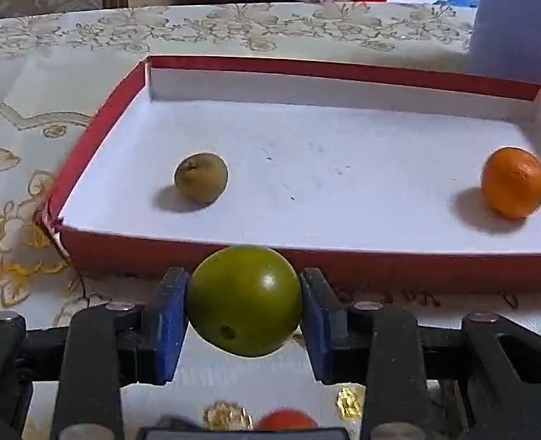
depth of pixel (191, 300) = 14.6 centimeters.
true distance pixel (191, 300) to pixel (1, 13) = 89.7 centimeters.
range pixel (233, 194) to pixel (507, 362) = 24.4 centimeters.
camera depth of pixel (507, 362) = 8.1 centimeters.
